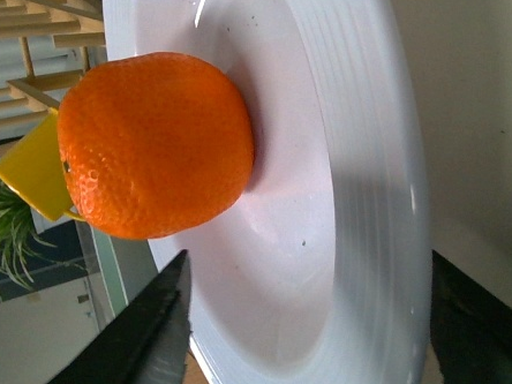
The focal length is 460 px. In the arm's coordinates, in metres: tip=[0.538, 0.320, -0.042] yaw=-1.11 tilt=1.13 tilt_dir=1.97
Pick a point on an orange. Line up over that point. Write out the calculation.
Orange: pixel (157, 145)
Going straight down, the gripper lands at: (399, 230)
Offset right in the picture ≈ -0.060 m
Offset up in the picture ≈ 0.005 m
Picture right, in the arm's axes = (cos(yaw), sin(yaw)) = (cos(-1.11), sin(-1.11)) = (0.445, -0.896)
Picture up, in the arm's axes = (-sin(yaw), cos(yaw)) = (0.896, 0.445)
Move = offset right · picture right + offset up · picture up = -0.060 · (0.445, -0.896) + 0.005 · (0.896, 0.445) = (-0.022, 0.056) m
Target = tip + move = (0.538, 0.320) + (-0.022, 0.056) = (0.516, 0.376) m
Length of the move = √((-0.022)² + 0.056²) = 0.060 m
Lined up to begin with (within 0.02 m)? 0.060 ≥ 0.02, so no
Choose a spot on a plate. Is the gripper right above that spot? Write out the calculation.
Plate: pixel (352, 107)
Going straight down, the gripper lands at: (399, 230)
Offset right in the picture ≈ 0.010 m (as if seen from straight overhead; perspective puts the point's pixel left of the landing spot)
Offset up in the picture ≈ 0.038 m
Picture right, in the arm's axes = (cos(yaw), sin(yaw)) = (cos(-1.11), sin(-1.11)) = (0.445, -0.896)
Picture up, in the arm's axes = (-sin(yaw), cos(yaw)) = (0.896, 0.445)
Move = offset right · picture right + offset up · picture up = 0.010 · (0.445, -0.896) + 0.038 · (0.896, 0.445) = (0.038, 0.008) m
Target = tip + move = (0.538, 0.320) + (0.038, 0.008) = (0.576, 0.328) m
Length of the move = √(0.038² + 0.008²) = 0.039 m
Lined up (within 0.02 m)? 0.039 ≥ 0.02, so no
